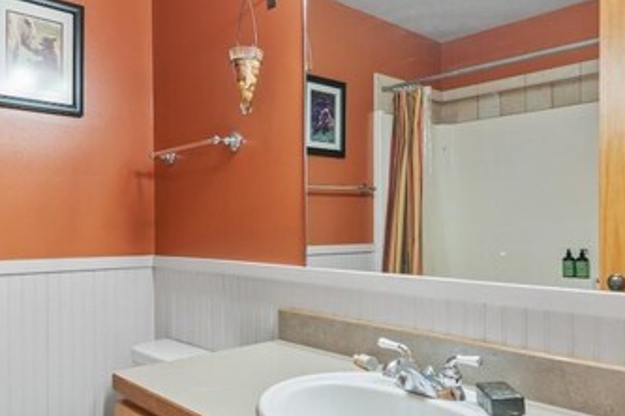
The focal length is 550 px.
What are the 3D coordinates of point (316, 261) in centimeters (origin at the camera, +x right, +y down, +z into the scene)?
(1, 16, 162)

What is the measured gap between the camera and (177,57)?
218 cm

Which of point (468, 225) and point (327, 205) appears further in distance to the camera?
point (327, 205)

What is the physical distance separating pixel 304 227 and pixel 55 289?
1027mm

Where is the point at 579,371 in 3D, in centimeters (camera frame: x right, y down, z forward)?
(50, 31, 105)

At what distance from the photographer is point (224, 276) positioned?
1924 mm

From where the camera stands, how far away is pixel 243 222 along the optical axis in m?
1.88

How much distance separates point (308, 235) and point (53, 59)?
3.95 feet

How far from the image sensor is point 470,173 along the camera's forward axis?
130cm

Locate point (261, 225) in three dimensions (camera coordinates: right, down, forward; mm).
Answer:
(-172, 60, 1813)

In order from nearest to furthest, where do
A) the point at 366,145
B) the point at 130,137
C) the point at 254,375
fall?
1. the point at 254,375
2. the point at 366,145
3. the point at 130,137

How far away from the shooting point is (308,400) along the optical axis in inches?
45.4

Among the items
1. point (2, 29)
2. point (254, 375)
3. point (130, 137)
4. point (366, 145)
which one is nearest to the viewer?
point (254, 375)

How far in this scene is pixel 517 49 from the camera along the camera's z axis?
1228 millimetres

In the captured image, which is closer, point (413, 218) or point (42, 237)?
point (413, 218)

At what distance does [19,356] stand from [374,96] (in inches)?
60.2

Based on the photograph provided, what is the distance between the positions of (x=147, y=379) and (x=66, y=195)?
3.57 ft

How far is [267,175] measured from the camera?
5.91 ft

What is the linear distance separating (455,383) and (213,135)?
1280mm

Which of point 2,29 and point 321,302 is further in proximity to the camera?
point 2,29

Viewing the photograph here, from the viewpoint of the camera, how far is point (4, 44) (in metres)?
1.89

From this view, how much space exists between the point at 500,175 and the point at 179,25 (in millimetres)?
1477

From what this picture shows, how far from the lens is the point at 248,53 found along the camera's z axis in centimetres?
171
